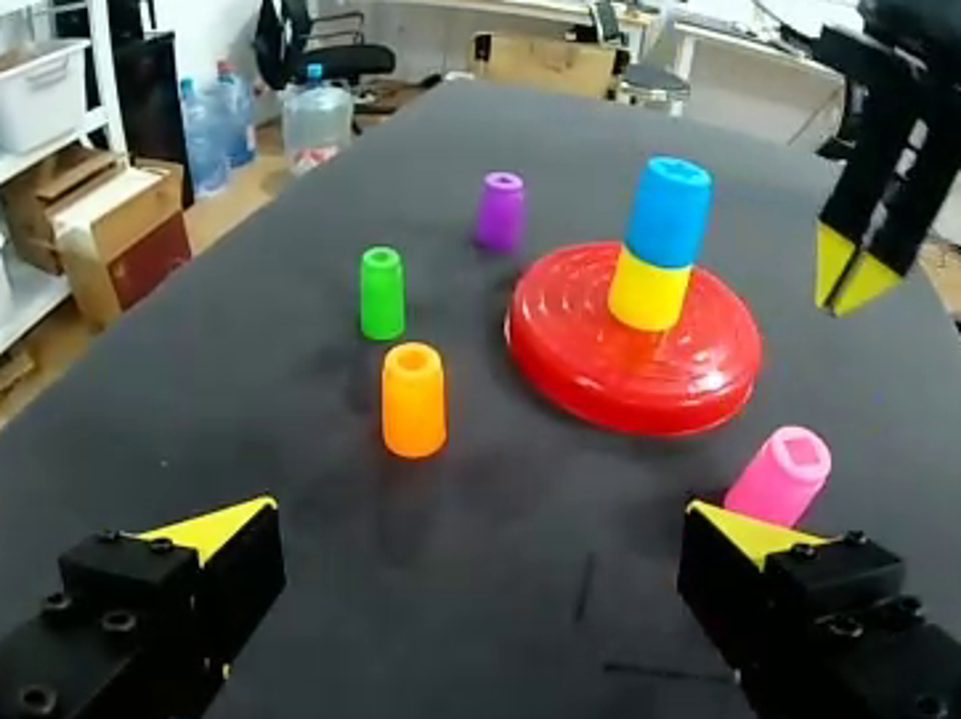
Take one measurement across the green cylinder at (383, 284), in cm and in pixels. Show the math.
Actual size ≈ 5.9 cm
Edge pixels: (383, 248), (383, 340)
Size in pixels = 340 - 248 = 92 px
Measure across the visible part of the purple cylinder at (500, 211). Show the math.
Actual size ≈ 6.3 cm
Edge pixels: (500, 173), (500, 250)
Size in pixels = 250 - 173 = 77 px
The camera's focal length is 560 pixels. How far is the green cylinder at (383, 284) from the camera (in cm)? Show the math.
Distance from the camera = focal length * actual size / size in pixels = 560 * 5.9 / 92 = 35.9 cm
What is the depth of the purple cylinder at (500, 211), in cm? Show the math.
Distance from the camera = focal length * actual size / size in pixels = 560 * 6.3 / 77 = 45.8 cm
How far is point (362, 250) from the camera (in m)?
0.44
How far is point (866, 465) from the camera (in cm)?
29.1
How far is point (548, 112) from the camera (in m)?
0.80
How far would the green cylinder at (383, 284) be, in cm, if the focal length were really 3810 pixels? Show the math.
Distance from the camera = focal length * actual size / size in pixels = 3810 * 5.9 / 92 = 244.3 cm
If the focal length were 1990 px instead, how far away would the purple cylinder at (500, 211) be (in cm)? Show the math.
Distance from the camera = focal length * actual size / size in pixels = 1990 * 6.3 / 77 = 162.8 cm
